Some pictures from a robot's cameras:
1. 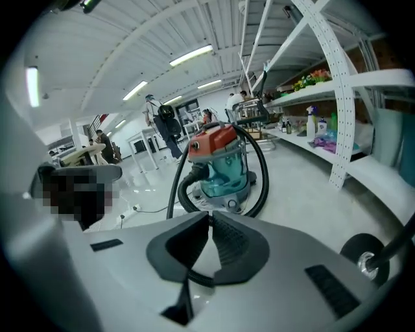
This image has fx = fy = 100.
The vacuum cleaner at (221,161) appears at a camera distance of 0.443 m.
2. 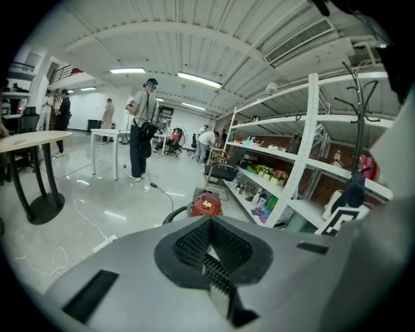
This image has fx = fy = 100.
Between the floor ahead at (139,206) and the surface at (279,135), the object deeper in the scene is the surface at (279,135).
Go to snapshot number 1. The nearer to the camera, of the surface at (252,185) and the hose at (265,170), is the hose at (265,170).
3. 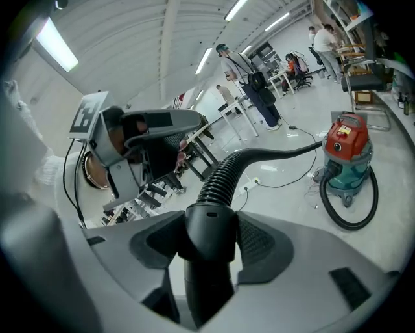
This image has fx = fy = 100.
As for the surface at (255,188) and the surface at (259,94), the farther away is the surface at (259,94).
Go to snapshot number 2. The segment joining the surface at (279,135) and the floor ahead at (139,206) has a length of 2.571 m.
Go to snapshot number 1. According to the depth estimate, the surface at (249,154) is 1.206 m from the camera.
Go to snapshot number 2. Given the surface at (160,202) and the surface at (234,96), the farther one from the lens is the surface at (234,96).
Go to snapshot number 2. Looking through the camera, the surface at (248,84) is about 2.328 m away.
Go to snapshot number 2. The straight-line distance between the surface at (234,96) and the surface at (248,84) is 0.958 m.
